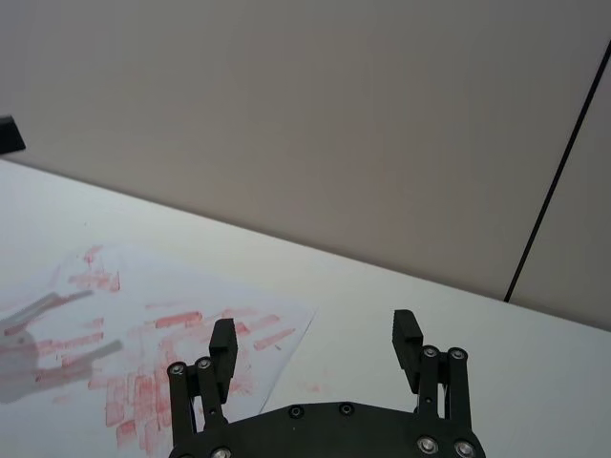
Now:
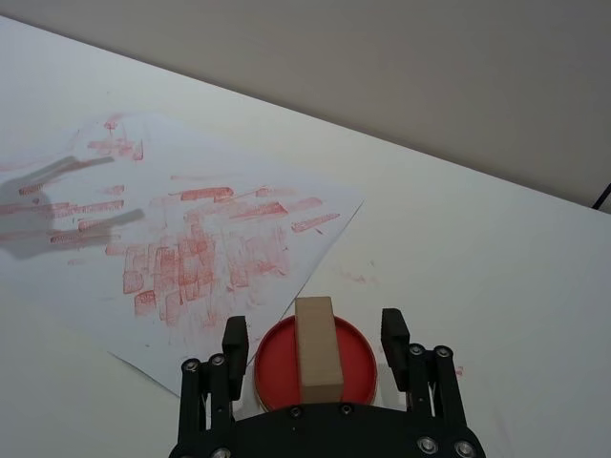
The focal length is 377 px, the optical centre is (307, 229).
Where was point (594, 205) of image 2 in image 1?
[505, 298]
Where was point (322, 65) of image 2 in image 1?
[273, 195]
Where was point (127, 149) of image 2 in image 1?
[105, 281]
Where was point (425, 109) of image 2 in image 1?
[361, 228]
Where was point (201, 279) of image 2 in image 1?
hidden
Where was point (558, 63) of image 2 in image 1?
[454, 193]
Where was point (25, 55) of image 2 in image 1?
[8, 194]
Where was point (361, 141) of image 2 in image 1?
[311, 257]
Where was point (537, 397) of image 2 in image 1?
out of view
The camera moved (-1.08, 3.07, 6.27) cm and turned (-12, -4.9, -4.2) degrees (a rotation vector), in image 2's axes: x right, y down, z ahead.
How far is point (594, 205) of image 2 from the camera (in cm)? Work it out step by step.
In image 1: (505, 298)
Lens distortion: small
Without the rotation = (505, 298) rotated by (12, 4.9, 4.2) degrees = (541, 236)
Disparity in x = 541 − 594 = -53 px
Pixels from centre = 541 − 307 = 234 px
Depth = (focal length × move right − pixels from centre × move ahead) ÷ disparity = (377 × (-1.08) − 234 × 6.27) ÷ (-53) = (-407.16 − 1467.18) ÷ (-53) = -1874.34 ÷ (-53) = 35.4 cm
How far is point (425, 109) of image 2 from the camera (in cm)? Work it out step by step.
In image 1: (361, 228)
Lens distortion: small
Without the rotation = (361, 228) rotated by (12, 4.9, 4.2) degrees = (399, 153)
Disparity in y = 153 − 109 = 44 px
Pixels from centre = 153 − 229 = -76 px
Depth = (focal length × move down − pixels from centre × move ahead) ÷ disparity = (377 × 3.07 − (-76) × 6.27) ÷ 44 = (1157.39 − (-476.52)) ÷ 44 = 1633.91 ÷ 44 = 37.1 cm
